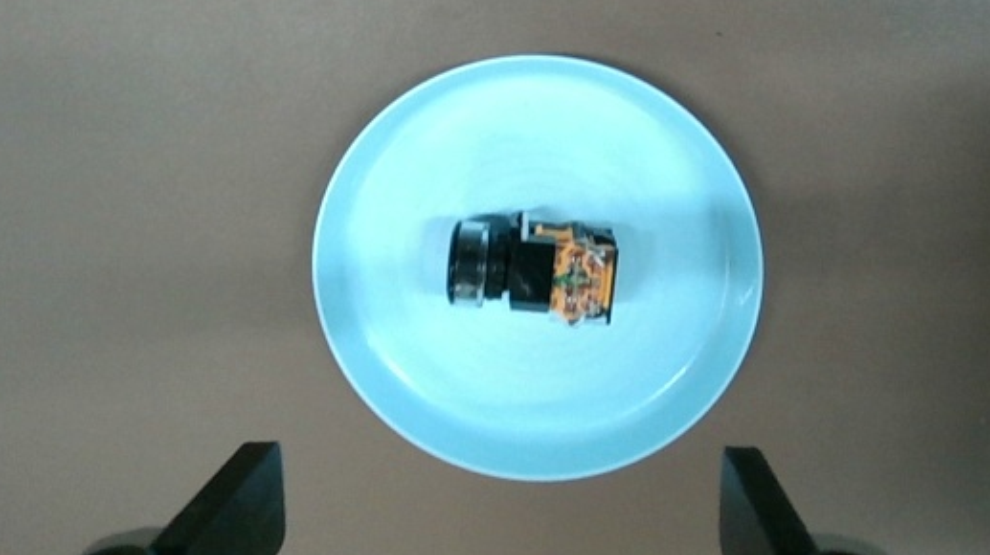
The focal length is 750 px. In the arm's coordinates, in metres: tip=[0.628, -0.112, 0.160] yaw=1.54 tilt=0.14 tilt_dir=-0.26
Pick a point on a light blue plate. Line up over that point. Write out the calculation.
Light blue plate: pixel (506, 393)
Going straight down, the gripper lands at: (532, 288)
Gap right in the picture ≈ -0.015 m
Gap up in the picture ≈ -0.060 m
Picture right, in the arm's axes = (cos(yaw), sin(yaw)) = (cos(1.54), sin(1.54)) = (0.031, 1.000)
Picture up, in the arm's axes = (-sin(yaw), cos(yaw)) = (-1.000, 0.031)
Move = gap right × picture right + gap up × picture up = -0.015 × (0.031, 1.000) + (-0.060) × (-1.000, 0.031) = (0.060, -0.017) m
New position = tip + move = (0.628, -0.112) + (0.060, -0.017) = (0.688, -0.129) m
Length of the move = √(0.060² + (-0.017)²) = 0.062 m
Already lined up (within 0.02 m)? 0.062 ≥ 0.02, so no
